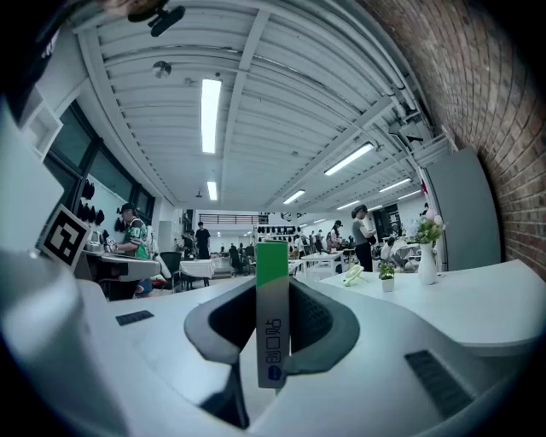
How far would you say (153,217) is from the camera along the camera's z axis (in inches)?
124.20

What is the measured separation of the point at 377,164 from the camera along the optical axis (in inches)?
114.82

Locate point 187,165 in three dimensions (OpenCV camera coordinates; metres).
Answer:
(-2.036, -1.171, 2.579)

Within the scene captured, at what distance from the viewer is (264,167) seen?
3.074 metres

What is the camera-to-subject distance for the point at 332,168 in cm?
254.7

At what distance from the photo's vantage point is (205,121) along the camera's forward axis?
127.1 cm

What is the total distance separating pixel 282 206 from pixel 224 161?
313.4cm

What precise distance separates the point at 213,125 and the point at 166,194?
3501mm

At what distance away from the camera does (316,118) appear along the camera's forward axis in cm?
173.4

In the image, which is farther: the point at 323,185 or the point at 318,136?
the point at 323,185

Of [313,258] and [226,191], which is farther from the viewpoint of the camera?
[226,191]

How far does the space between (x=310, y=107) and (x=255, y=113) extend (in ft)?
2.692

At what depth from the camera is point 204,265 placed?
2.528m

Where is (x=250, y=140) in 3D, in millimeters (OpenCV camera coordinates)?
(-444, -1367, 2153)

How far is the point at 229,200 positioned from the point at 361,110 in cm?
471.3

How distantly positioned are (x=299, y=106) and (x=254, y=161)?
5.067 ft

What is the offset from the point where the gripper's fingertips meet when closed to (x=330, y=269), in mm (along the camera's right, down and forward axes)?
(894, 804, 1778)

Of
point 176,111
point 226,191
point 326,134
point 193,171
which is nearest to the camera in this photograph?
point 176,111

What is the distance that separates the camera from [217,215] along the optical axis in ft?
17.118

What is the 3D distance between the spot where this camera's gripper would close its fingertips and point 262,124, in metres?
2.297

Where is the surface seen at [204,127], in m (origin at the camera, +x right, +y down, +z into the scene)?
(-0.904, -1.128, 1.360)

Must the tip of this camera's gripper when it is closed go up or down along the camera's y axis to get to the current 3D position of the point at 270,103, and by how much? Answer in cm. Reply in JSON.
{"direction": "up", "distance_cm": 160.9}

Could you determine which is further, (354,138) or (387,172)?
(387,172)

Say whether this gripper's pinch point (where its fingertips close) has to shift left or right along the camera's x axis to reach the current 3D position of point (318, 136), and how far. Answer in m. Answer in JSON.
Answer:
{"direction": "right", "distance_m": 0.821}

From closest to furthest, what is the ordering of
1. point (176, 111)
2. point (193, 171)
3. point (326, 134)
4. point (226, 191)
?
point (176, 111) < point (326, 134) < point (193, 171) < point (226, 191)

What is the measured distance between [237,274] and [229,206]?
2541 millimetres

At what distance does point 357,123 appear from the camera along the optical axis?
1683mm
